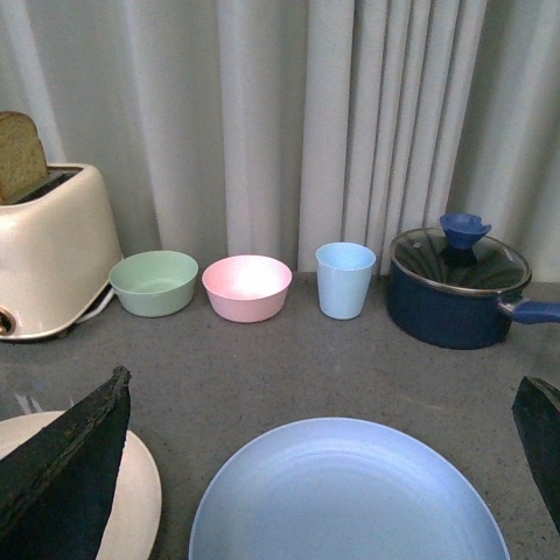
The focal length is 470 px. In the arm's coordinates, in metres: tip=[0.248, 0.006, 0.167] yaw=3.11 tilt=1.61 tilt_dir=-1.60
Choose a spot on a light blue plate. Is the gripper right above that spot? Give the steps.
Light blue plate: pixel (345, 503)
Going straight down, the gripper lands: below the image
Gap right in the image ≈ 0.037 m
Gap up in the image ≈ 0.171 m
Image right, in the arm's axes = (cos(yaw), sin(yaw)) = (cos(3.11), sin(3.11)) = (-1.000, 0.032)
Image up, in the arm's axes = (-sin(yaw), cos(yaw)) = (-0.032, -1.000)
Move = gap right × image right + gap up × image up = 0.037 × (-1.000, 0.032) + 0.171 × (-0.032, -1.000) = (-0.042, -0.170) m
Target = tip + move = (0.248, 0.006) + (-0.042, -0.170) = (0.206, -0.164) m
Distance to move = √((-0.042)² + (-0.170)²) = 0.175 m
Lined up (within 0.02 m)? 0.175 ≥ 0.02, so no
